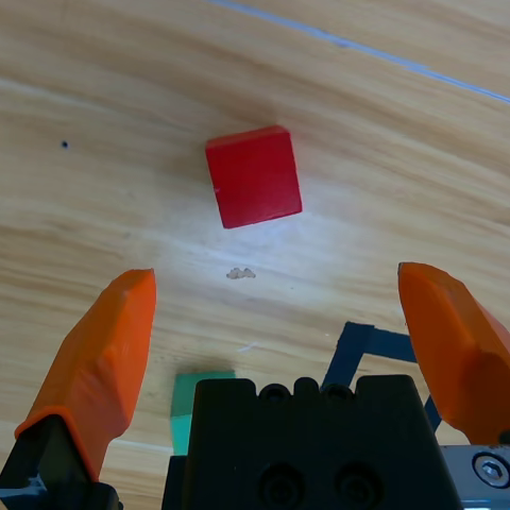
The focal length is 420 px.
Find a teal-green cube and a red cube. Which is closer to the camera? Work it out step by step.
Teal-green cube: pixel (185, 400), depth ≈ 26.0 cm
Red cube: pixel (253, 175), depth ≈ 19.8 cm
Comparison: 19.8 < 26.0
Answer: red cube
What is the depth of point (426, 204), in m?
0.251
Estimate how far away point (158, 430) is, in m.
0.295
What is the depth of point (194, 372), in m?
0.280
